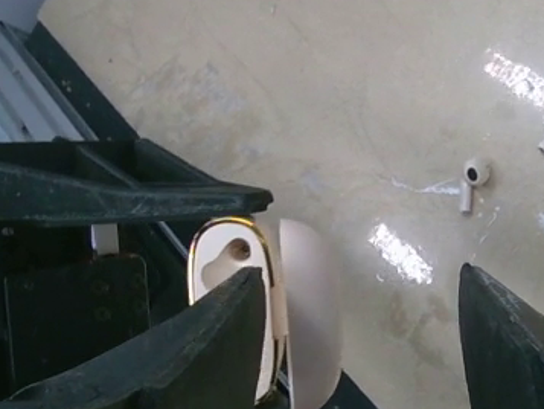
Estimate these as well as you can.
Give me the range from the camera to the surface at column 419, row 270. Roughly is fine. 33 centimetres or so.
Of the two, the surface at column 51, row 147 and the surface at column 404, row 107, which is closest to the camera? The surface at column 51, row 147 is in front.
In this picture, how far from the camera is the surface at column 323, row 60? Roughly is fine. Approximately 40 centimetres.
